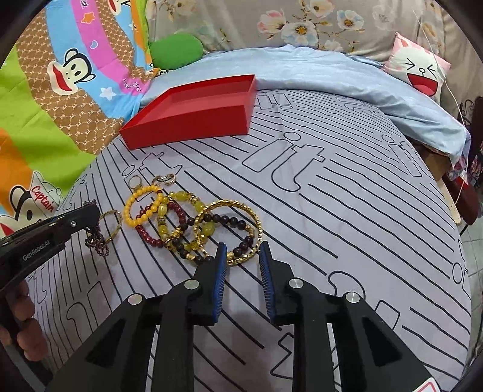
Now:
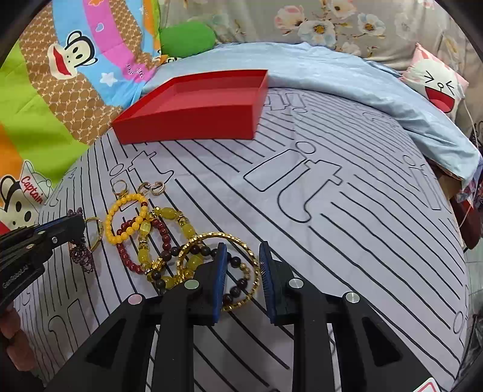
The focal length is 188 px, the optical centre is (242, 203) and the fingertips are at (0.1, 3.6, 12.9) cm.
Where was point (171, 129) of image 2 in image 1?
[174, 132]
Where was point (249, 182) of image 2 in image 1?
[247, 166]
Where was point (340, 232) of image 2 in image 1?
[327, 196]
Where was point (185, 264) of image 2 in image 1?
[199, 232]
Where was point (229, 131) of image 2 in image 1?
[226, 129]
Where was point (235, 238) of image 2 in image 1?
[240, 204]
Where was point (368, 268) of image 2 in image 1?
[354, 222]
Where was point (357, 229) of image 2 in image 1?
[341, 193]
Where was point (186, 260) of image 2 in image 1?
[200, 229]
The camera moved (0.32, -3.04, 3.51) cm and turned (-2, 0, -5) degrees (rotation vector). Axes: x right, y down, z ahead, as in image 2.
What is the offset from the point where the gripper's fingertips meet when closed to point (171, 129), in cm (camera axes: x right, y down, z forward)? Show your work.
Same point in image 1: (174, 132)
Lens distortion: too large to triangulate
Depth ≈ 23.8 cm
Right of the camera ≈ -10.1 cm
Down from the camera ≈ -10.4 cm
Offset = (right, down, depth) − fingertips = (-10.1, -10.4, 23.8) − (0.1, 3.6, 12.9) = (-10.2, -14.0, 10.9) cm
Between the fingers? no
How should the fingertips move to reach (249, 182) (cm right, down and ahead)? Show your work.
Same point in image 1: (247, 166)
Lens distortion: small
Without the rotation = (247, 166) rotated by (2, 0, 5) degrees = (251, 160)
Disparity in y = 160 − 182 = -22 px
Pixels from centre = 160 − 203 = -43 px
Depth = (focal length × move down − pixels from centre × move ahead) ÷ disparity = (188 × (-3.04) − (-43) × 3.51) ÷ (-22) = (-571.52 − (-150.93)) ÷ (-22) = -420.59 ÷ (-22) = 19.1 cm
Right of the camera = (x − centre x) × depth ÷ focal length = (249 − 242) × 19.1 ÷ 188 = 0.7 cm
Down from the camera = (y − centre y) × depth ÷ focal length = (182 − 203) × 19.1 ÷ 188 = -2.1 cm
Offset = (right, down, depth) − fingertips = (0.7, -2.1, 19.1) − (0.1, 3.6, 12.9) = (0.6, -5.7, 6.2) cm
Between the fingers? no
